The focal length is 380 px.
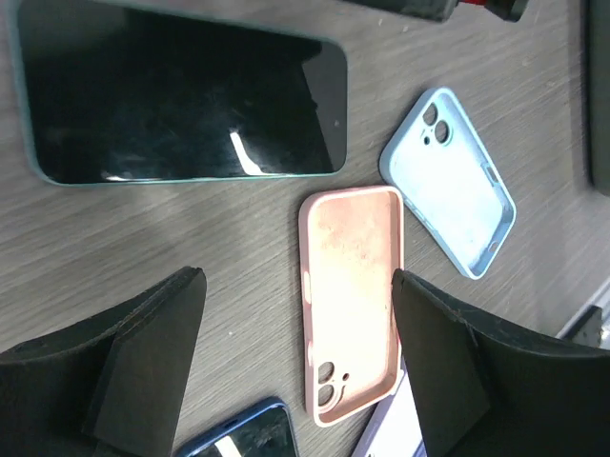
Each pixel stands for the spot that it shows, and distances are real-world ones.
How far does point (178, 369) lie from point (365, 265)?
0.499ft

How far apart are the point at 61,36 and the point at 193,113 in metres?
0.053

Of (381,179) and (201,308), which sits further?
(381,179)

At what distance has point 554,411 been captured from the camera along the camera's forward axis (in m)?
0.057

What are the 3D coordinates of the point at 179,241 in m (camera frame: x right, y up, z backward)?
(-0.060, -0.005, -0.179)

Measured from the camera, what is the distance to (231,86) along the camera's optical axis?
0.173 metres

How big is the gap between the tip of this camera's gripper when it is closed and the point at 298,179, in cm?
7.6

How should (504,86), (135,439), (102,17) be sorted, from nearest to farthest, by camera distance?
(135,439) → (102,17) → (504,86)

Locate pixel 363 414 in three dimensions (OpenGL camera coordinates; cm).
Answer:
(4.3, -13.6, -27.4)

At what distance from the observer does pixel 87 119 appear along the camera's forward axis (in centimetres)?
14.4

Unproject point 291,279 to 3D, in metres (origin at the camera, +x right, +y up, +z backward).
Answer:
(-0.009, -0.028, -0.218)

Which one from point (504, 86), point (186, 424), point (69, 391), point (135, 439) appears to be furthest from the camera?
point (504, 86)

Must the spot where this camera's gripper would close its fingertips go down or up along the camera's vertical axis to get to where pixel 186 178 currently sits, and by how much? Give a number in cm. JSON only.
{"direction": "up", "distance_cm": 4.2}

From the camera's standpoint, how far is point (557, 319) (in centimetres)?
43.5

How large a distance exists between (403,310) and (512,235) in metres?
0.266

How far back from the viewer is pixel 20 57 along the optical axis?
0.436 feet

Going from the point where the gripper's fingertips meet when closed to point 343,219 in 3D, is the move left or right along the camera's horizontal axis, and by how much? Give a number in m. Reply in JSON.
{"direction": "right", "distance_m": 0.026}

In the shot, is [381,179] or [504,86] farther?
[504,86]

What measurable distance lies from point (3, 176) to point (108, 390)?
0.110 metres

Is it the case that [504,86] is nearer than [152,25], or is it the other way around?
[152,25]

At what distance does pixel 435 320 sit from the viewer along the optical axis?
101 mm

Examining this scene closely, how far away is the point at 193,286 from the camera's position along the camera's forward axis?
133mm

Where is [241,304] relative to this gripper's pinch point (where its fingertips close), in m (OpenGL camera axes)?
(-0.031, -0.022, -0.053)

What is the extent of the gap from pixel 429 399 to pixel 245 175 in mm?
129

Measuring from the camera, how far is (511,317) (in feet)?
1.219

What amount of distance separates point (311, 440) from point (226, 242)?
0.503ft

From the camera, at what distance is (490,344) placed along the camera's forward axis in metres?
0.074
